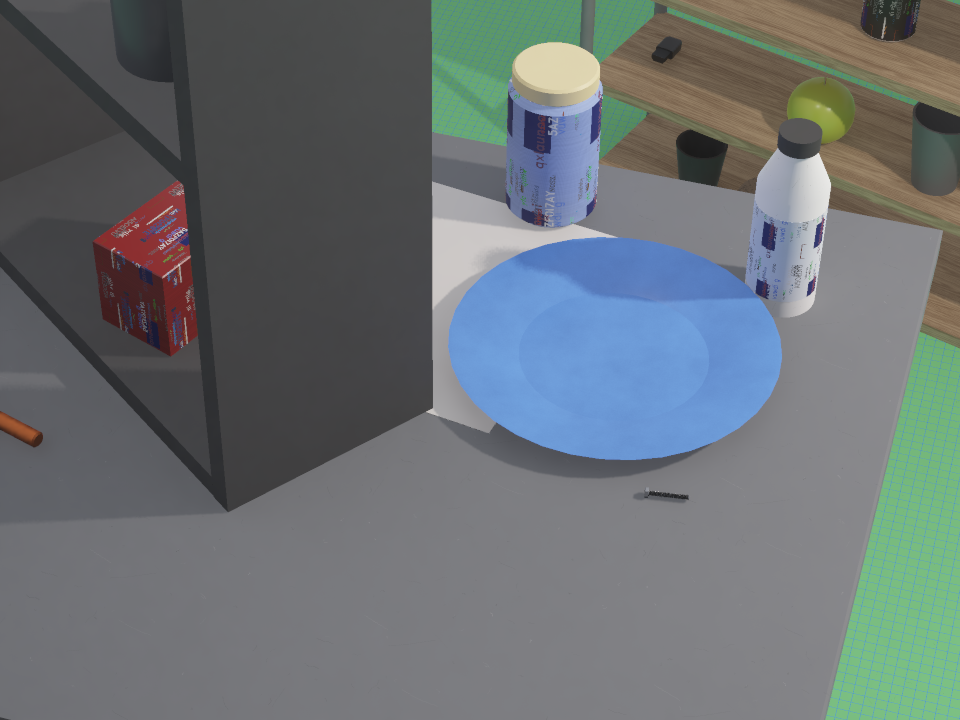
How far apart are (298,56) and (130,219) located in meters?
0.32

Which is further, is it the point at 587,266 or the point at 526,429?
the point at 587,266

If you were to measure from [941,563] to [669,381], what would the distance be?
104.6 cm

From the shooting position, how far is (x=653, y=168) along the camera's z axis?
3.05m

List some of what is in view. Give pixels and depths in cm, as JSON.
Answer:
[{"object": "jar", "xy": [553, 134], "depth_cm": 166.2}, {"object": "bottle", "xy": [789, 221], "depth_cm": 159.6}]

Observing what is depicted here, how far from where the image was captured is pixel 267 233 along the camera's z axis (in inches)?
54.28

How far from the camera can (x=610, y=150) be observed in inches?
121.28

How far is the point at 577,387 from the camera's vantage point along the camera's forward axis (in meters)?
1.59

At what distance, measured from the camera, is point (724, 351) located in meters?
1.62

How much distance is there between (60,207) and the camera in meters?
1.71

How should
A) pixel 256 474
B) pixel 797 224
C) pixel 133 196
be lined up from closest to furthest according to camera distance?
pixel 256 474 < pixel 797 224 < pixel 133 196

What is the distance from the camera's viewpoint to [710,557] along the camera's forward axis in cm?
148.0

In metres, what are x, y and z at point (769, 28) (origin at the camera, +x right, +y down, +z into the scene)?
(0.346, -0.396, 2.717)

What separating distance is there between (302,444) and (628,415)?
0.23 m

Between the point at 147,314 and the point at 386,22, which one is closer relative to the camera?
the point at 386,22

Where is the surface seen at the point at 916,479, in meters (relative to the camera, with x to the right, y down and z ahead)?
(0.507, 0.139, 2.644)

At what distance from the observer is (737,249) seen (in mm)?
1713

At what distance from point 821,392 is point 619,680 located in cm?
30.3
